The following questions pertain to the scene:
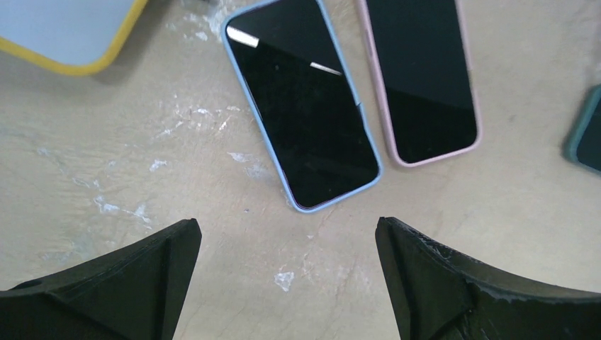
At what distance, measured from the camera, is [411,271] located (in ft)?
0.35

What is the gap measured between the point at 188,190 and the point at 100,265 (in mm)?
147

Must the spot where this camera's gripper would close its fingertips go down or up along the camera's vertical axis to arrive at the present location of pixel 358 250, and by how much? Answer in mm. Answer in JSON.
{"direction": "down", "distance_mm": 39}

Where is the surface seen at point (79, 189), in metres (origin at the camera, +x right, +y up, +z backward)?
(-0.164, -0.012, -0.219)

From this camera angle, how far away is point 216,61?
0.22m

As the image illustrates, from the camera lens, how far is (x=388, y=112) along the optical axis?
0.23 metres

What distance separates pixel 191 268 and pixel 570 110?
12.67 inches

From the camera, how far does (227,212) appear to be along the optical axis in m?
0.23

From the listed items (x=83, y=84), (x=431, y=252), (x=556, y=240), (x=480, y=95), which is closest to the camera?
(x=431, y=252)

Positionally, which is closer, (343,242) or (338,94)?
(338,94)

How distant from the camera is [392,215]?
0.827 ft

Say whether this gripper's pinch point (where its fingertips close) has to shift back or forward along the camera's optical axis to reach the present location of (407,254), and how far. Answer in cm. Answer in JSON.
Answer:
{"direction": "back", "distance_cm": 3.8}

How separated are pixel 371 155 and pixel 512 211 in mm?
146

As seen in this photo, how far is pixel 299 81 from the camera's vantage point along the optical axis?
0.709 ft

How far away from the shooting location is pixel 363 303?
260mm

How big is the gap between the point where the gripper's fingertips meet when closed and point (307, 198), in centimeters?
8.1

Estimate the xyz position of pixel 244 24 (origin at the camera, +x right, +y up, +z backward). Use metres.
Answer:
(-0.042, 0.101, -0.206)

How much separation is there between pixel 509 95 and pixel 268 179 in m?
0.21

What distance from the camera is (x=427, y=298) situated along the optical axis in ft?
0.31

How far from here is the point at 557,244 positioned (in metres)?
0.28

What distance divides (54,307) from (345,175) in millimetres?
189

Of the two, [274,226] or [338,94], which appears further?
[274,226]

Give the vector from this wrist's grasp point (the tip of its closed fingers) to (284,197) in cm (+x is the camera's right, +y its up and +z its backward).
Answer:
(-0.8, 0.5, -9.1)

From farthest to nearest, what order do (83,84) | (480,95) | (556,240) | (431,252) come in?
(556,240)
(480,95)
(83,84)
(431,252)

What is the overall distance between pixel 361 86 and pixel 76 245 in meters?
0.24

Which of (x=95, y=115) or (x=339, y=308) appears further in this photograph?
(x=339, y=308)

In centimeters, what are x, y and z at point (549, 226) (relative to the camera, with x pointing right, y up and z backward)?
(22.2, -4.8, -27.3)
